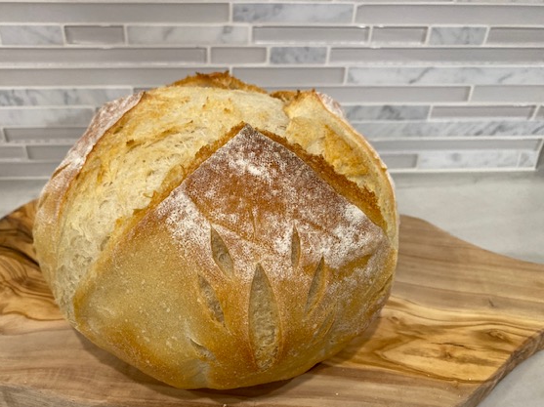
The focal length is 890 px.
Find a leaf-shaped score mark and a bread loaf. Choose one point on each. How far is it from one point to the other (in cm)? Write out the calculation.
Leaf-shaped score mark: at (263, 319), depth ≈ 52.3 cm
Bread loaf: at (219, 231), depth ≈ 51.2 cm
Offset across the image ≈ 5.7 cm
Depth offset = 52.3 − 51.2 = 1.1 cm
Straight-line distance = √(offset across the image² + depth offset²) = √(5.7² + 1.1²) = 5.8 cm
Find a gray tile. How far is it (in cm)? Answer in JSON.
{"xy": [83, 56], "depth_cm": 74.0}
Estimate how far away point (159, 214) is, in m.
0.516
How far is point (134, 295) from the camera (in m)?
0.522
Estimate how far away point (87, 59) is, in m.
0.742
